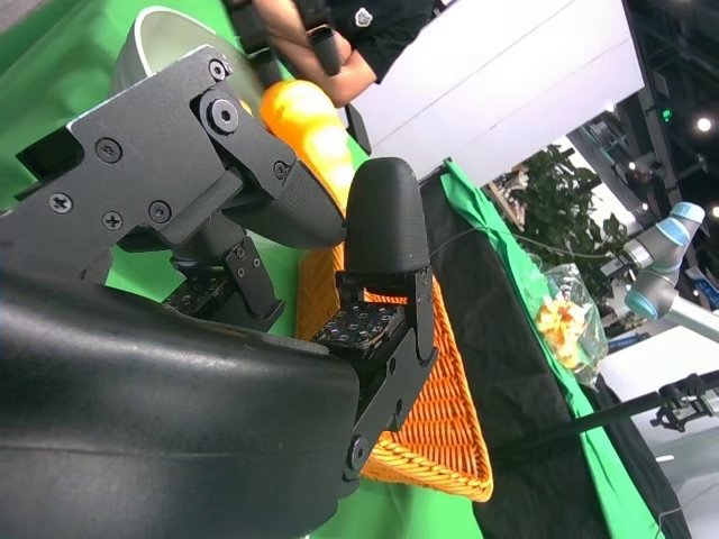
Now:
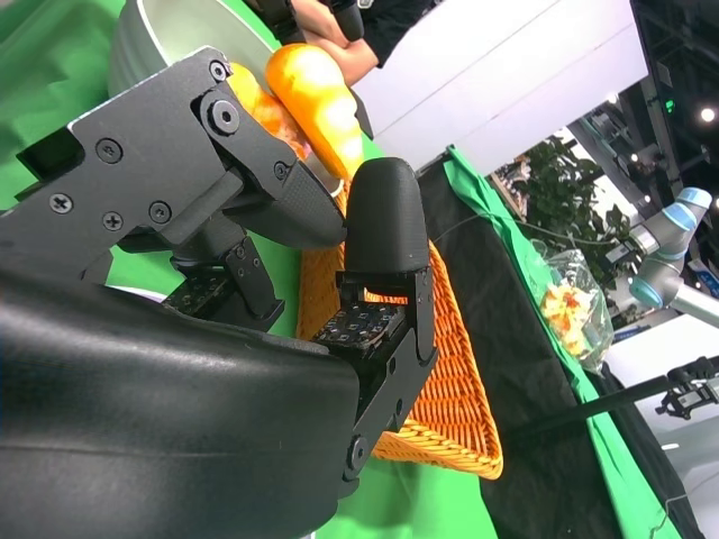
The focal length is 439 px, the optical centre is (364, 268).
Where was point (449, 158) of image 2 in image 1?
[446, 171]
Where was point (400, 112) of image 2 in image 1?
[399, 122]
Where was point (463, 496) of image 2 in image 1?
[456, 517]
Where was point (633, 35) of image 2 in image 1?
[629, 47]
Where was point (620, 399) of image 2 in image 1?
[614, 414]
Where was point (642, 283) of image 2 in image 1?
[637, 295]
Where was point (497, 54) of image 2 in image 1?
[494, 65]
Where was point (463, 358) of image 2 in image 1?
[455, 380]
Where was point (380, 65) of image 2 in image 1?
[378, 81]
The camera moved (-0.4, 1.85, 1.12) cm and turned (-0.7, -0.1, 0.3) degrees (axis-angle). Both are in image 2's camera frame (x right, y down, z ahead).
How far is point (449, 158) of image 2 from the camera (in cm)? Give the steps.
Same point in image 1: (446, 171)
Lens distortion: small
Corrected for the turn = (446, 171) rotated by (0.7, 0.1, -0.3) degrees = (446, 165)
Parallax in y = 165 - 158 = 7 px, too small to triangulate
Depth by eye ≈ 128.3 cm
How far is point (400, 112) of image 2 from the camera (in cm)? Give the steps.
Same point in image 1: (399, 122)
Lens distortion: small
Corrected for the turn = (399, 122) rotated by (0.7, 0.1, -0.3) degrees = (399, 116)
Parallax in y = 116 - 112 = 4 px, too small to triangulate
Depth by eye ≈ 246.1 cm
